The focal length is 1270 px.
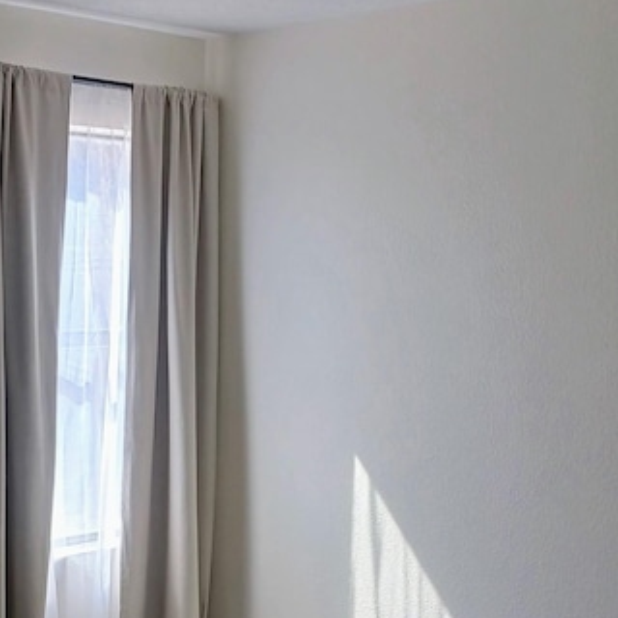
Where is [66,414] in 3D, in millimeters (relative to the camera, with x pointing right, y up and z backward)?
(-834, -361, -4317)

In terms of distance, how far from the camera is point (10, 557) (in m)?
4.08

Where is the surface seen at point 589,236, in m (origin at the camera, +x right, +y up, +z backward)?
(0.79, 0.20, -3.68)

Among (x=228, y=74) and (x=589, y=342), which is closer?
(x=589, y=342)

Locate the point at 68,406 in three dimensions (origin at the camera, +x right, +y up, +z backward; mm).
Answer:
(-829, -335, -4323)

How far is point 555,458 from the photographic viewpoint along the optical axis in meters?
3.75

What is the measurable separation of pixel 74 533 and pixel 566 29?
230cm

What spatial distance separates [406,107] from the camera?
13.6 ft

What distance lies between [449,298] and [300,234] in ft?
2.24

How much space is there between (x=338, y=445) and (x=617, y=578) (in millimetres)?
1090

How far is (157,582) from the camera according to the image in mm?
4632

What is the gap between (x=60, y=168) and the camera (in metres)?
4.18

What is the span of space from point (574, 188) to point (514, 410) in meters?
0.67

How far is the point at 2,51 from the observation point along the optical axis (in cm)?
413

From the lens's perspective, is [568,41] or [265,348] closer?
[568,41]

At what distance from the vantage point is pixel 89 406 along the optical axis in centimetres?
438

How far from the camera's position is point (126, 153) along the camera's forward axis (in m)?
4.47

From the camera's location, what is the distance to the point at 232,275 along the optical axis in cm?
469

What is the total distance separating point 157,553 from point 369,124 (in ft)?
5.66

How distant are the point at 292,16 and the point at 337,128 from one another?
1.31 ft
